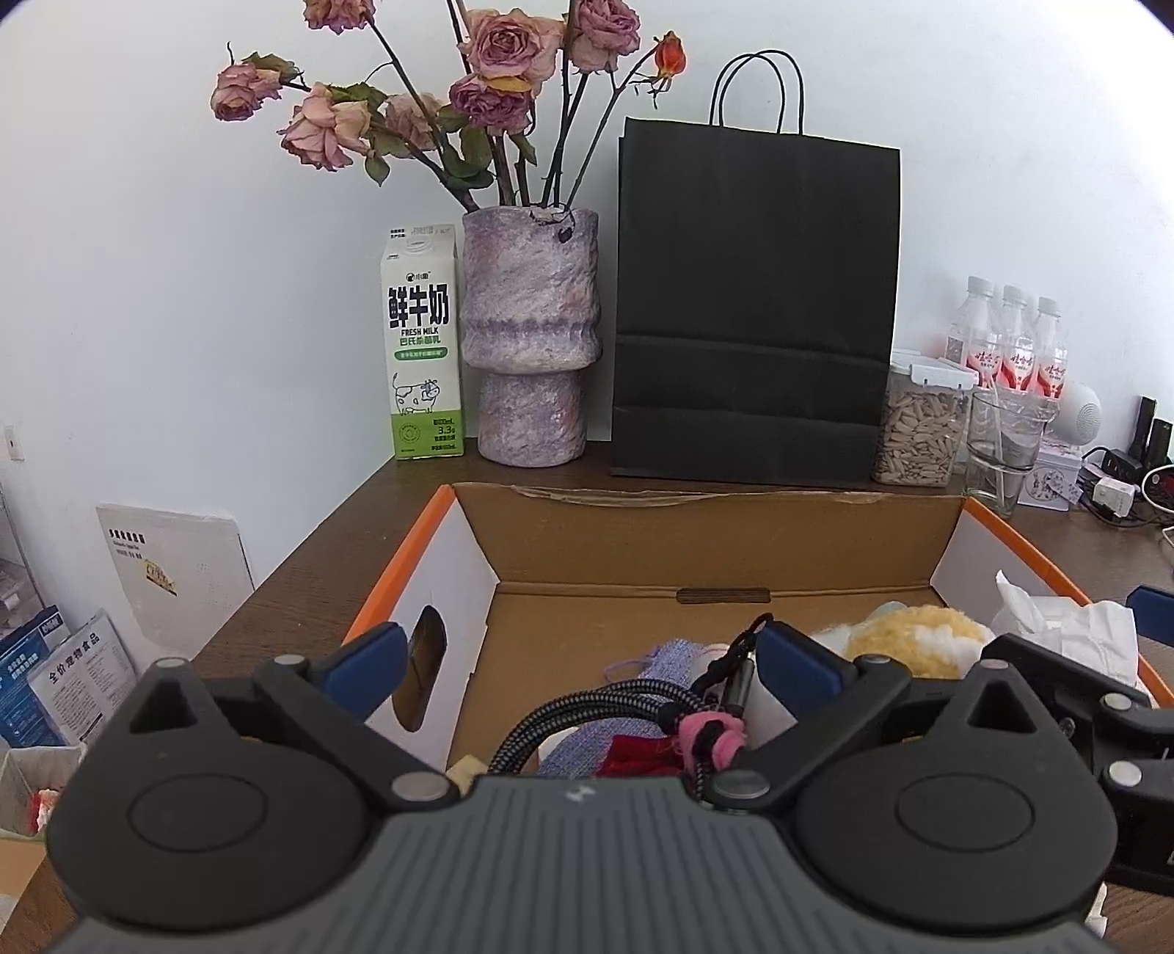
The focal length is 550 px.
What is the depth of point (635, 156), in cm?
41.2
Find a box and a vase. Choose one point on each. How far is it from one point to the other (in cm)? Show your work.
Box: at (417, 269), depth ≈ 47.3 cm
Vase: at (532, 296), depth ≈ 44.7 cm
Difference in the image plane ≈ 12.1 cm
Depth difference = 47.3 - 44.7 = 2.6 cm
Total distance = sqrt(difference in the image plane^2 + depth difference^2) = sqrt(12.1^2 + 2.6^2) = 12.4 cm
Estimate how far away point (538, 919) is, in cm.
3.9
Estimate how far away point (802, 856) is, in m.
0.046
